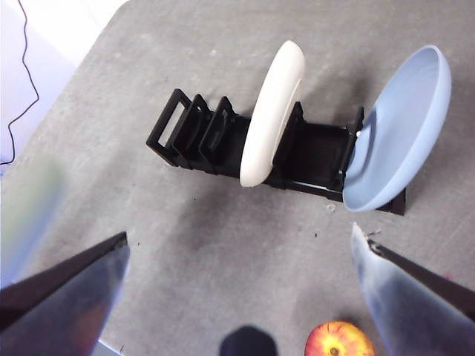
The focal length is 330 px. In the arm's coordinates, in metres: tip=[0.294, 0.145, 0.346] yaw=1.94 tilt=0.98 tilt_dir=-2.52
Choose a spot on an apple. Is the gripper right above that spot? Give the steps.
Apple: pixel (339, 340)
Where the gripper would land: (331, 334)
Gap right in the image: about 0.008 m
Gap up in the image: about -0.006 m
Image right, in the arm's axes = (cos(yaw), sin(yaw)) = (cos(1.94), sin(1.94)) = (-0.361, 0.933)
Image up, in the arm's axes = (-sin(yaw), cos(yaw)) = (-0.933, -0.361)
Move = gap right * image right + gap up * image up = 0.008 * (-0.361, 0.933) + (-0.006) * (-0.933, -0.361) = (0.003, 0.010) m
Goal = tip + move = (0.294, 0.145) + (0.003, 0.010) = (0.297, 0.155) m
Length of the move = sqrt(0.003^2 + 0.010^2) = 0.010 m
Lined up (within 0.02 m)? 0.010 < 0.02, so yes
